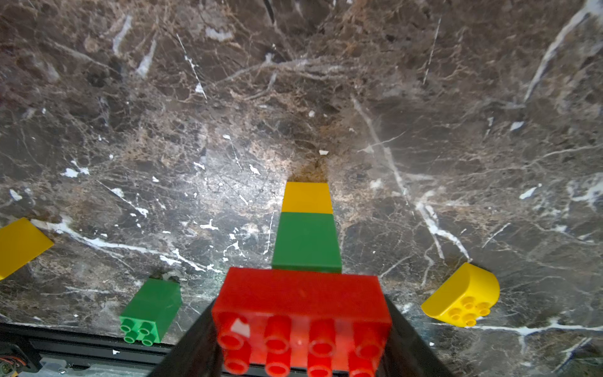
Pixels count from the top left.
[INFO] the yellow brick at column 306, row 198 fingertip range: 6.3 centimetres.
[INFO] the green brick at column 306, row 245 approach-axis distance ahead of gripper: 1.9 centimetres.
[INFO] side offset from the gripper to the green brick at column 306, row 245: 0.2 centimetres to the right.
[INFO] vertical error from the gripper's centerline to the green brick at column 306, row 245, wrist view: 1.7 centimetres up.
